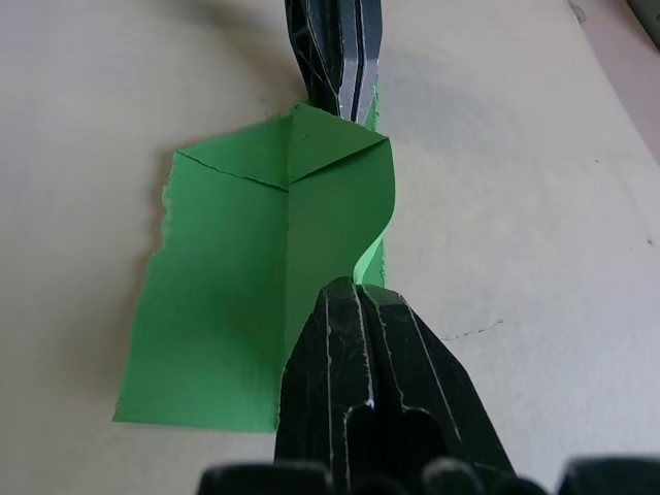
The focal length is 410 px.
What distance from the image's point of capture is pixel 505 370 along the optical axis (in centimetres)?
13.5

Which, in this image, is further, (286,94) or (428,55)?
(428,55)

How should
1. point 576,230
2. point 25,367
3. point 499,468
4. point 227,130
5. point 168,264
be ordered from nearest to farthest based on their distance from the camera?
1. point 499,468
2. point 25,367
3. point 168,264
4. point 227,130
5. point 576,230

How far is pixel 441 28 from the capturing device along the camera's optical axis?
0.21 meters

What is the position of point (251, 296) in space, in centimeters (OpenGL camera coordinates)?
(-2.3, -1.5, -11.8)

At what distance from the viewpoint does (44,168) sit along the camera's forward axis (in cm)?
10.7

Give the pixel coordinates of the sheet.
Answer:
[341, 197]

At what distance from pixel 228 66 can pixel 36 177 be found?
7.7cm

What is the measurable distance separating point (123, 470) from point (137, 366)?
22 mm

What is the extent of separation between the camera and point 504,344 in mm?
140

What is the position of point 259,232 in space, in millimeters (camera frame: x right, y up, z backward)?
(-23, 4, -128)

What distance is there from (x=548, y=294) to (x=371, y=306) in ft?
0.37

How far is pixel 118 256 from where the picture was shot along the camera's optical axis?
10.7cm

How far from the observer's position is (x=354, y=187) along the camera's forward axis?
118 mm

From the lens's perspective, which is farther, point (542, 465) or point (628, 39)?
point (628, 39)

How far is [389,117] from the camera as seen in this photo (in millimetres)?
168

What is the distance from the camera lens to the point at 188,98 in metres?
0.14

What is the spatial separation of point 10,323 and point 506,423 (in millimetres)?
139
